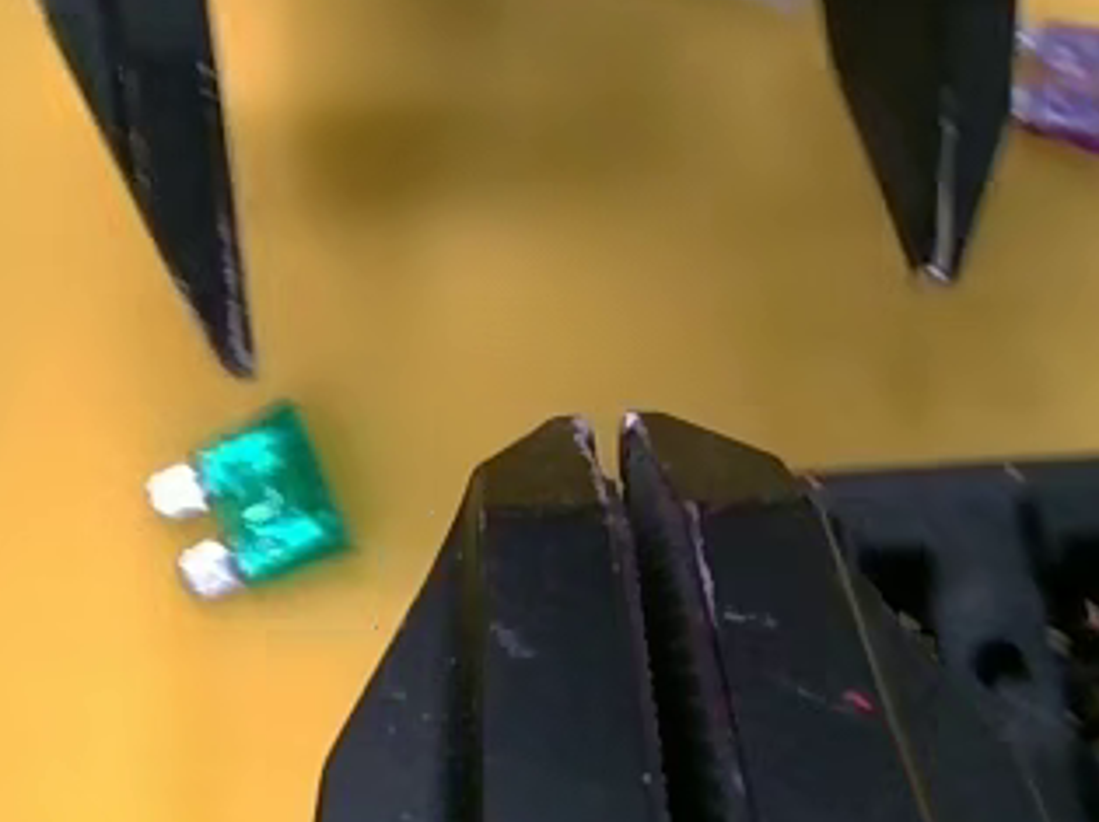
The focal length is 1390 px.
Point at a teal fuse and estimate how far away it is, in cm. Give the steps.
Location: (260, 480)
Opposite edges: (218, 442), (276, 577)
Size in pixels = √((276 - 218)² + (577 - 442)²) = 147 px
True size ≈ 1.6 cm
Depth = focal length × true size / size in pixels = 1390 × 1.6 / 147 = 15.1 cm
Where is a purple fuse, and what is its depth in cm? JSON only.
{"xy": [1076, 71], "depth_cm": 17.2}
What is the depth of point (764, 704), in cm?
6.5
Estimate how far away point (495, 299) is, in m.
0.161
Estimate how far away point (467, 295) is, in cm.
16.1
